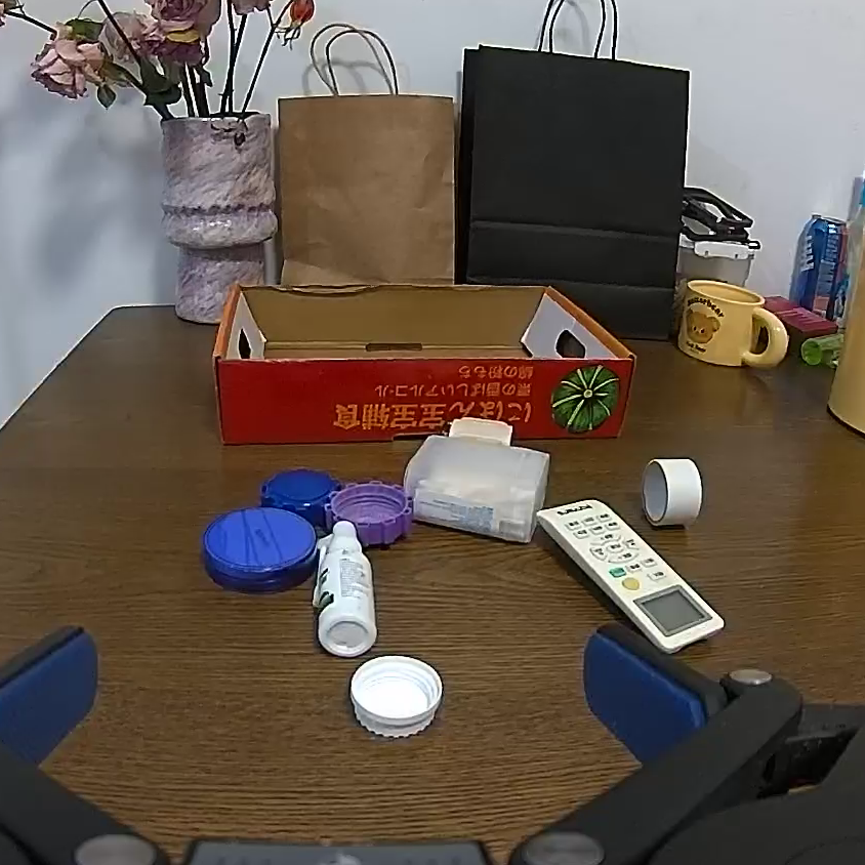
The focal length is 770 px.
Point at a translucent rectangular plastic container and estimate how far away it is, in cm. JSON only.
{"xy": [462, 484], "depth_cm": 46.2}
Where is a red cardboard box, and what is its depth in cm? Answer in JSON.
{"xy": [309, 364], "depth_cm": 55.3}
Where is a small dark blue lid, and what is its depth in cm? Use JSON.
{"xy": [263, 548], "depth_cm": 42.4}
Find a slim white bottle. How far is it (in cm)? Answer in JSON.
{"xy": [343, 594], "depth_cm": 37.3}
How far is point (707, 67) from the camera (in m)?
0.814
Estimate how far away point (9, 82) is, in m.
0.839
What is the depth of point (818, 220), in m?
0.867
